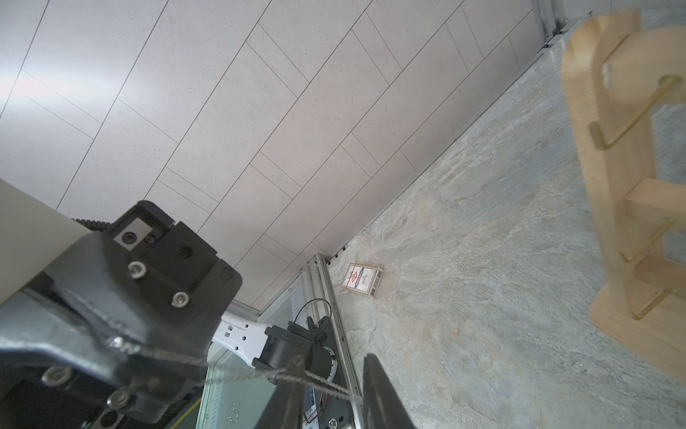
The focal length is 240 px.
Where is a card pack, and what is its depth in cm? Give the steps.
Pixel: (361, 279)
Endpoints: (358, 292), (366, 266)
Apparent span = sqrt((366 - 358)**2 + (292 - 266)**2) = 27 px
True span ~ 5.7 cm
Distance = focal length * true span / apparent span = 240 * 5.7 / 27 = 50.7 cm
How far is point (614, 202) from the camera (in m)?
0.146
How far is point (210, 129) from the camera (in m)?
0.522
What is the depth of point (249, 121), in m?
0.529
